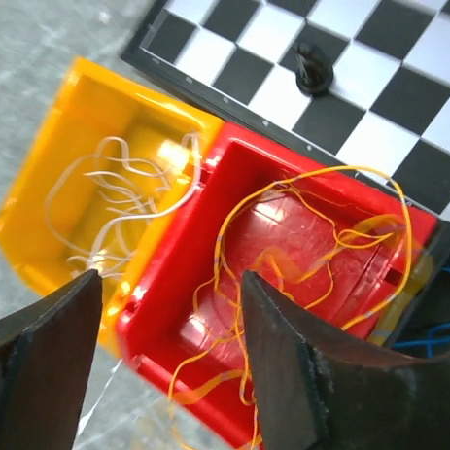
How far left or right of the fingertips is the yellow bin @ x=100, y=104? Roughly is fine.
With respect to the gripper tips, the lateral displacement of the yellow bin is 6 cm to the left.
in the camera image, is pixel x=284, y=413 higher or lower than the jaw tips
Pixel x=284, y=413 is lower in the camera image.
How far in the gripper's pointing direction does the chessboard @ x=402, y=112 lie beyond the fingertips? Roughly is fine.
Along the gripper's pointing direction, the chessboard lies ahead of the fingertips by 13 cm.
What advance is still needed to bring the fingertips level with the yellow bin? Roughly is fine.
For the fingertips to be even with the yellow bin, the arm must advance 17 cm.
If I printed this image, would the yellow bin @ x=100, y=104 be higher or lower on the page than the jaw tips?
The yellow bin @ x=100, y=104 is higher in the image.
